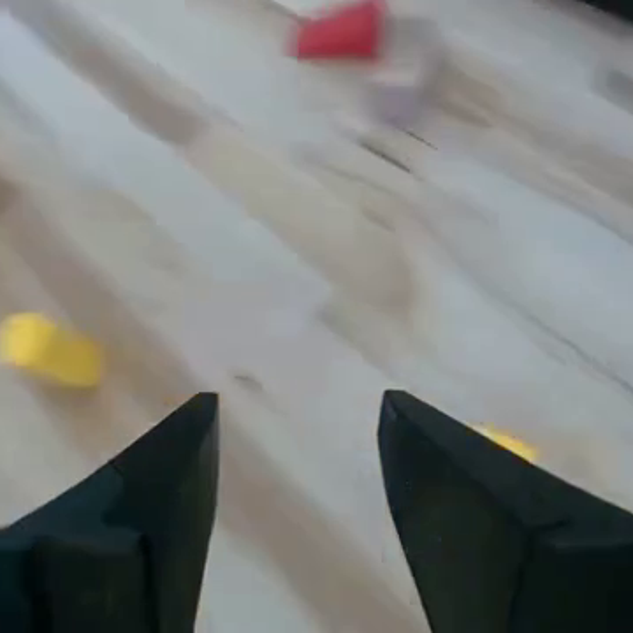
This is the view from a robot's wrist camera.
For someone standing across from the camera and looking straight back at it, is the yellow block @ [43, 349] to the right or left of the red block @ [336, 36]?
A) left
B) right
B
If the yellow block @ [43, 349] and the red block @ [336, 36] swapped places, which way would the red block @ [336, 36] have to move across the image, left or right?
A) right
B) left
B
